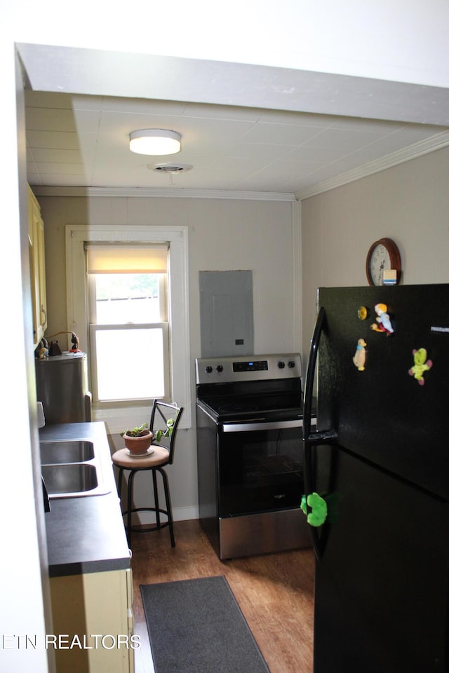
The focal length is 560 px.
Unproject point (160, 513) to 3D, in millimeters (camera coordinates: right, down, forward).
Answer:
(-450, 1242, 3914)

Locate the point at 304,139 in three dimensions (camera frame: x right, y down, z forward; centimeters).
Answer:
(37, -90, 255)

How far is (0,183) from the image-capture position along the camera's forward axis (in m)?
0.92

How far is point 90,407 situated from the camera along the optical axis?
358 centimetres

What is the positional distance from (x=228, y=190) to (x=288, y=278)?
771mm

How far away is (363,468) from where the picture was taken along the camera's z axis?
1.79 metres

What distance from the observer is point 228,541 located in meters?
3.39

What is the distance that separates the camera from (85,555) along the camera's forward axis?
165 cm

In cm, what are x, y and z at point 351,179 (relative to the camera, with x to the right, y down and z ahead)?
(75, -92, 328)

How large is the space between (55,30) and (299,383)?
3.33 metres

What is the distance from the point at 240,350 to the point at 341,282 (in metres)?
0.92

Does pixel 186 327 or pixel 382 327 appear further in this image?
pixel 186 327

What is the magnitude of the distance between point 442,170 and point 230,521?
2273mm

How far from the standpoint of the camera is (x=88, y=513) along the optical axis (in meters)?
1.97

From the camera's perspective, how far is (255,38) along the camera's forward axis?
1.02m

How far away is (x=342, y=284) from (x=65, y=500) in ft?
6.99

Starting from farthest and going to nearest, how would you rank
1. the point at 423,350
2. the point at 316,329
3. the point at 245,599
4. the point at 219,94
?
the point at 245,599, the point at 316,329, the point at 423,350, the point at 219,94

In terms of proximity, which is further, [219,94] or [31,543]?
[219,94]

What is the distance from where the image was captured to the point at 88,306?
149 inches

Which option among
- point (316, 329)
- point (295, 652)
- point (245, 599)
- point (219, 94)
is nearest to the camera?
point (219, 94)

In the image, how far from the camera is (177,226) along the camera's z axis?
384cm

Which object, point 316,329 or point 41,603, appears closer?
point 41,603

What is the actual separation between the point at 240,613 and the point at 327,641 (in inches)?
35.0
